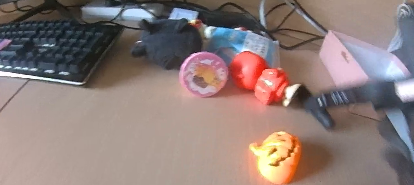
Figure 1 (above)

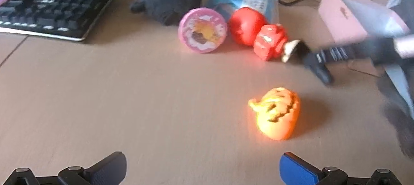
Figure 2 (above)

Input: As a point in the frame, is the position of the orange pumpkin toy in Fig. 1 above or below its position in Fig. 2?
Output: below
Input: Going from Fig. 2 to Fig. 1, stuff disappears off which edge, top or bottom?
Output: bottom
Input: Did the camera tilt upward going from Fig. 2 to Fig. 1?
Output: yes
